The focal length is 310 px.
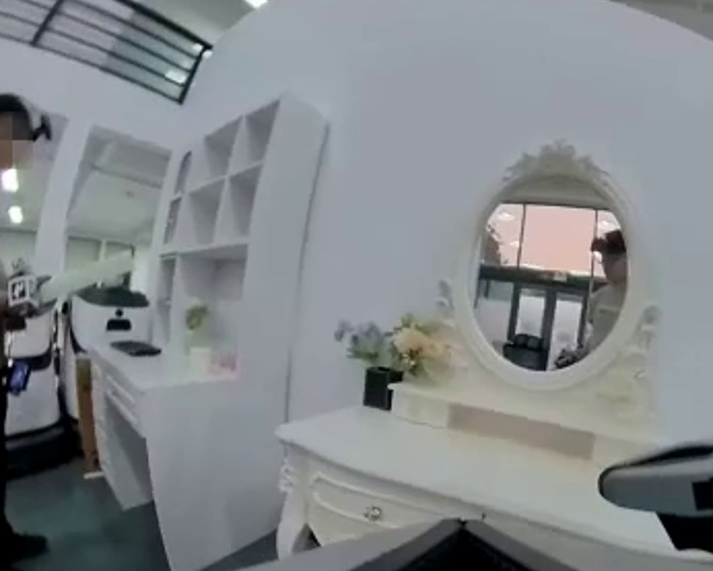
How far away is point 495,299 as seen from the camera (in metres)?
0.889

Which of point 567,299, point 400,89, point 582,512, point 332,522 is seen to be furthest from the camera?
point 400,89

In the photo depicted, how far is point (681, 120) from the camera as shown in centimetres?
62.9

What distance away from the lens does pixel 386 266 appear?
3.810 feet

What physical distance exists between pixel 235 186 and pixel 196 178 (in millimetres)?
473

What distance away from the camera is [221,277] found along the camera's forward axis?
1.864 metres

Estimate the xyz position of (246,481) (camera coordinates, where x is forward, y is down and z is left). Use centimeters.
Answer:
(119.0, 78.4, 51.9)

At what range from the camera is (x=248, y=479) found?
1201mm

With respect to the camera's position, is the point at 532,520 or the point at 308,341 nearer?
the point at 532,520

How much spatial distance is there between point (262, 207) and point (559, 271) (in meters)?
1.129

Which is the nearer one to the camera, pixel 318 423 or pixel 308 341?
pixel 318 423

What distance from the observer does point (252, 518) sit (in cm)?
118.4

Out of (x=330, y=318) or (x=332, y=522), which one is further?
(x=330, y=318)

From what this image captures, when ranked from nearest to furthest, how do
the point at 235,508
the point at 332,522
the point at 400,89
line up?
the point at 332,522, the point at 235,508, the point at 400,89

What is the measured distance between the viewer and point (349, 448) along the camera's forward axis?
632 mm

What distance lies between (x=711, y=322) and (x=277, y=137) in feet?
5.509

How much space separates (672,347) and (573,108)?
83.7cm

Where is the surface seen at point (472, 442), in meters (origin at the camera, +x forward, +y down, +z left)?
(0.669, 0.388, -0.277)

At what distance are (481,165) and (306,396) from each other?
1.123 m

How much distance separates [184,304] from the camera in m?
1.711

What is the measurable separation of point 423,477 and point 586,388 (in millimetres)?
523

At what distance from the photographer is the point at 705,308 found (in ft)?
1.612

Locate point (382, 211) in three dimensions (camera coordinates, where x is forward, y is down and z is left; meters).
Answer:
(1.231, -0.284, -0.091)
